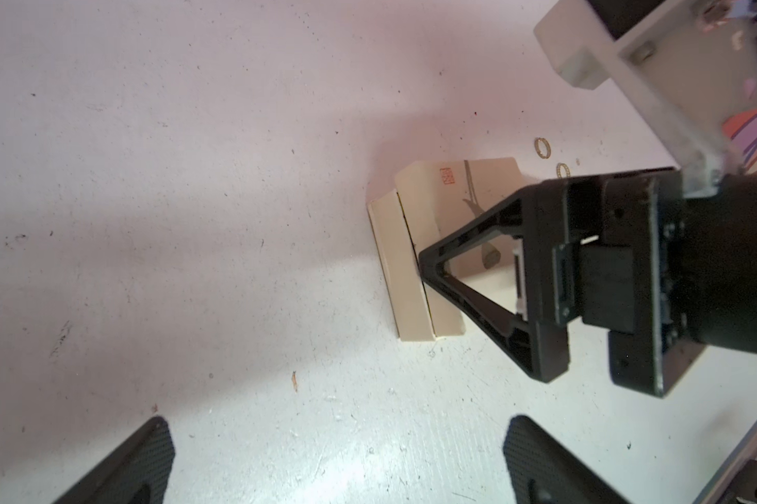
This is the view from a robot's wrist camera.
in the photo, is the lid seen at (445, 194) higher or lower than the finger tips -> In the photo, the lid seen at (445, 194) appears higher than the finger tips.
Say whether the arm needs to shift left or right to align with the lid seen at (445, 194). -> Right, judging by the image.
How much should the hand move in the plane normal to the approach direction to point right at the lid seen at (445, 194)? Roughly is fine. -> It's 6 centimeters to the right and 2 centimeters up in the gripper's frame.
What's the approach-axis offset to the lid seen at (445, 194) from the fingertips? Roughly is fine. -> The lid seen at (445, 194) is 12 centimeters ahead.
